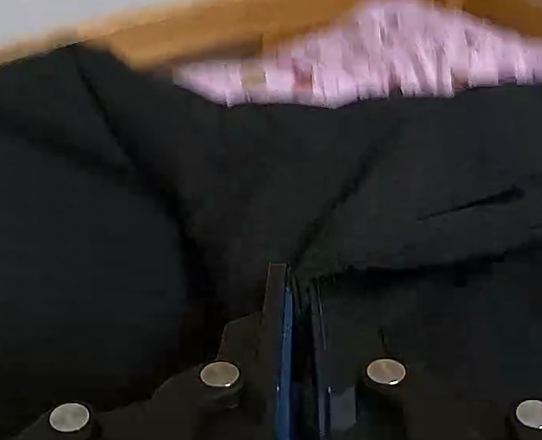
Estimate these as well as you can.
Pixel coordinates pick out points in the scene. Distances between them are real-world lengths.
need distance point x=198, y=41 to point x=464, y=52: 273 mm
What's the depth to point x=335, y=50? 421 mm
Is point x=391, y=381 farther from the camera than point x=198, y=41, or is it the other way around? Point x=198, y=41
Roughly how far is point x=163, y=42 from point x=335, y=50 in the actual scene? 180 mm
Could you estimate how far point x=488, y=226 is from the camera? 151 mm
